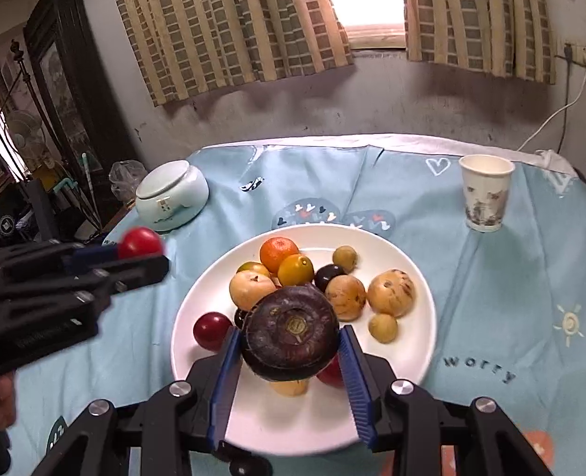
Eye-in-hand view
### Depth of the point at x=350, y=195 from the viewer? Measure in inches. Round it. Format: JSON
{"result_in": 16}

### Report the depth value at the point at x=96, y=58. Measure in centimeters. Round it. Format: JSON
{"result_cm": 102}

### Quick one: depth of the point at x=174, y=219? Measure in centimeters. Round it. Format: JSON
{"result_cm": 45}

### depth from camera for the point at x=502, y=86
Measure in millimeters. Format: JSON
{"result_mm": 641}

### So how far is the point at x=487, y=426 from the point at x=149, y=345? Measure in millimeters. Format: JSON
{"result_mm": 341}

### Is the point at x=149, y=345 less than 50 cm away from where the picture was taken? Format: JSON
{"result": true}

